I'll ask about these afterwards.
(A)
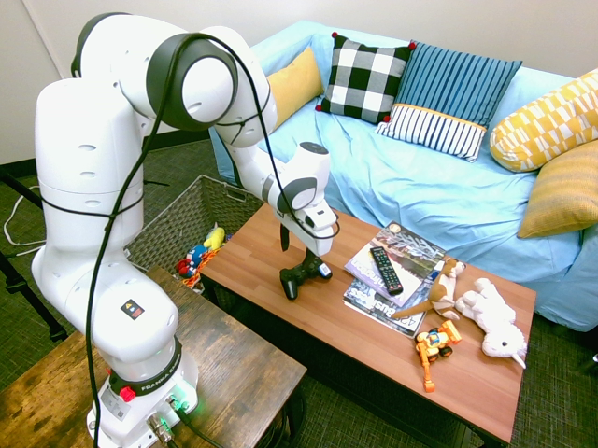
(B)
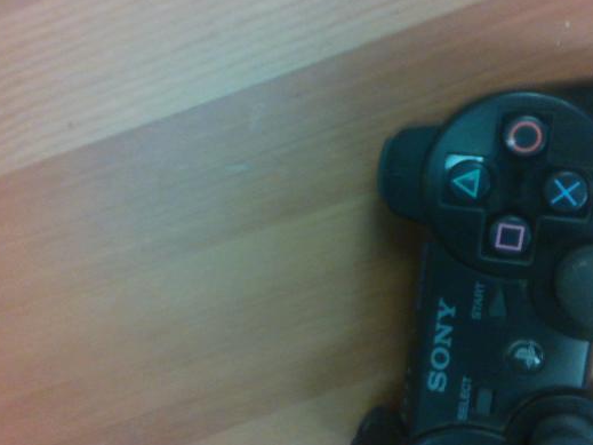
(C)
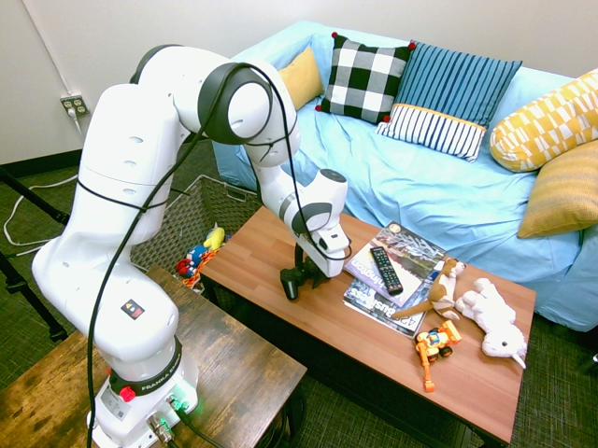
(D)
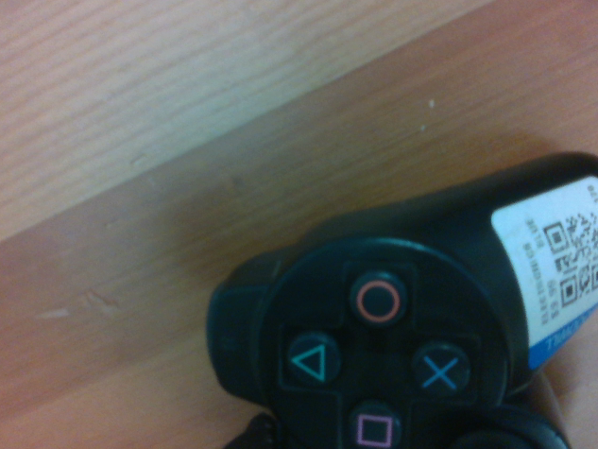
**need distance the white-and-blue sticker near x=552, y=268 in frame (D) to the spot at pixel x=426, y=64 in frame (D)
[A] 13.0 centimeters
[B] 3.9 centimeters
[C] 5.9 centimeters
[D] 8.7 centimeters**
C

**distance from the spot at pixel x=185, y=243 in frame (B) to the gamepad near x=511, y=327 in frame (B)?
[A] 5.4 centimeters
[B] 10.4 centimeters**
B

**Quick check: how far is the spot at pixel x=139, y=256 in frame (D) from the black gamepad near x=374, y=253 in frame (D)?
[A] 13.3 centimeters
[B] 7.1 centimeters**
B

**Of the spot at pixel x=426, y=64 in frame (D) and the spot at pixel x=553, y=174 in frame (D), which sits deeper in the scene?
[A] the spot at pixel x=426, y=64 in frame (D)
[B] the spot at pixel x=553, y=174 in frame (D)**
A

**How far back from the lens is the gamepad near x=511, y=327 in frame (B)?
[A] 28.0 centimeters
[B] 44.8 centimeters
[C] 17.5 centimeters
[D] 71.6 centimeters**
C

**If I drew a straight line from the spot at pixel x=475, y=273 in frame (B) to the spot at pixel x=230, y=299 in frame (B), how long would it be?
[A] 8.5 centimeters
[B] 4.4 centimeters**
A

